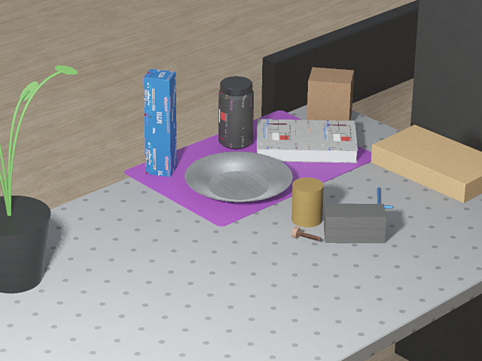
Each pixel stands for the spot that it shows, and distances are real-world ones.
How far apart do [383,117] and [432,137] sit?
6.129 ft

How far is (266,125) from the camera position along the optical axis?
2807 mm

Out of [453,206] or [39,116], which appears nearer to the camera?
[453,206]

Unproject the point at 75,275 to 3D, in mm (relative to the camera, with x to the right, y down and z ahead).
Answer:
(-259, 149, 2386)

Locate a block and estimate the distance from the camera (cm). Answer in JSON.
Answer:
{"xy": [355, 223], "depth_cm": 246.5}

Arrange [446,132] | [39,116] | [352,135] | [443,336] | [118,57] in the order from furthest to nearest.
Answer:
[118,57]
[39,116]
[443,336]
[446,132]
[352,135]

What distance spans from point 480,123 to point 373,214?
0.692m

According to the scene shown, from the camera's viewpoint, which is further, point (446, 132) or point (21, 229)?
point (446, 132)

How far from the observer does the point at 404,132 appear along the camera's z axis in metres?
2.761

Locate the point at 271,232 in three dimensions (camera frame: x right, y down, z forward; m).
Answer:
(0.050, 0.085, 2.513)

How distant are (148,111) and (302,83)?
6.238 ft

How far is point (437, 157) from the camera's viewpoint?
105.33 inches

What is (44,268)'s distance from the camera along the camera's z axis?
2.403 m

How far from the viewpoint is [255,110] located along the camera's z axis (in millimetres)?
4642

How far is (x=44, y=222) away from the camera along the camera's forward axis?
2303 mm

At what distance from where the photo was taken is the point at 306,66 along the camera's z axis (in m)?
4.471

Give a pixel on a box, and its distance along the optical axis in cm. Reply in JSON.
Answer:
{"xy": [431, 162], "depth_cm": 266.0}

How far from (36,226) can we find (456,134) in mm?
1147

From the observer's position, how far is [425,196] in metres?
2.625
